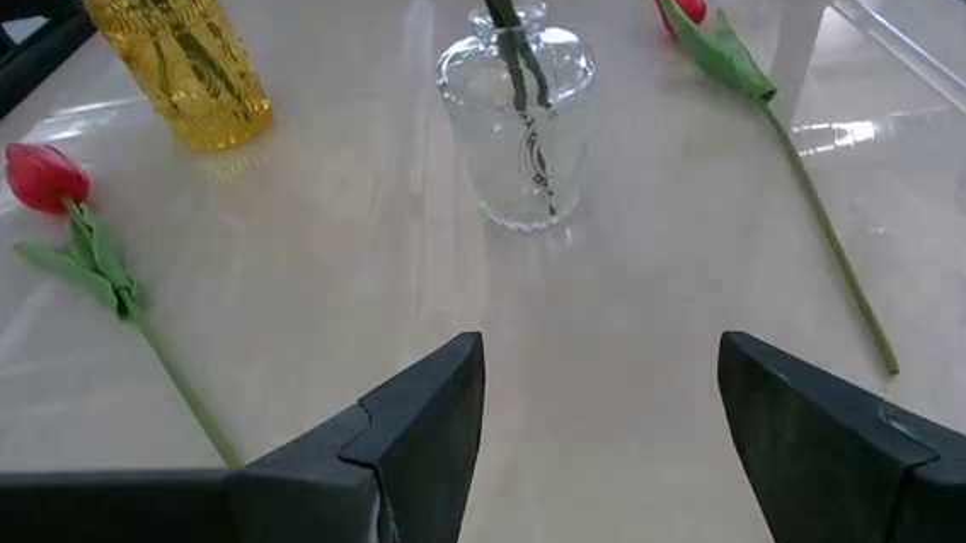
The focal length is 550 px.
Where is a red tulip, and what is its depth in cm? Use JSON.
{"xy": [684, 2], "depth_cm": 39.1}
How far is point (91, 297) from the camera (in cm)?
27.2
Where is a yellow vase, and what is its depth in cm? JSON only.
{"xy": [179, 55], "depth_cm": 31.1}
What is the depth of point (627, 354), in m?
0.233
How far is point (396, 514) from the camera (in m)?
0.064
